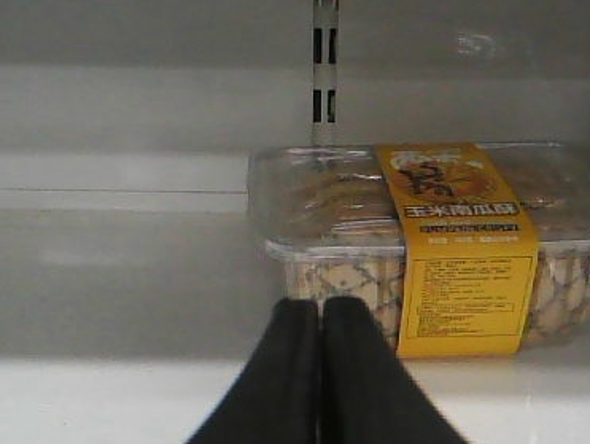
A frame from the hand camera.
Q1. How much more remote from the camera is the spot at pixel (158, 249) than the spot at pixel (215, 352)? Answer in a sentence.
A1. I'd say 11.7 centimetres.

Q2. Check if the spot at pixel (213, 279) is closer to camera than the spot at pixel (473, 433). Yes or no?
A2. No.

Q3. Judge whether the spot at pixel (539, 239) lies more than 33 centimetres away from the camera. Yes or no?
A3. Yes.

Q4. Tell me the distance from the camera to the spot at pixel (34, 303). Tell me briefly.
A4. Somewhere near 54.8 centimetres.

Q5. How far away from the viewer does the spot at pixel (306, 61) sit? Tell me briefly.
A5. 60.4 centimetres, roughly.

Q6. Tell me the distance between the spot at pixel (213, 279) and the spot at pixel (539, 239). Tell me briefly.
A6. Around 24.3 centimetres.

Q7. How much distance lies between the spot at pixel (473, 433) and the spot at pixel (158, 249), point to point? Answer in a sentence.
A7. I get 28.8 centimetres.

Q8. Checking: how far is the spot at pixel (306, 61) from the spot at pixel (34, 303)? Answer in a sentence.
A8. My estimate is 26.5 centimetres.

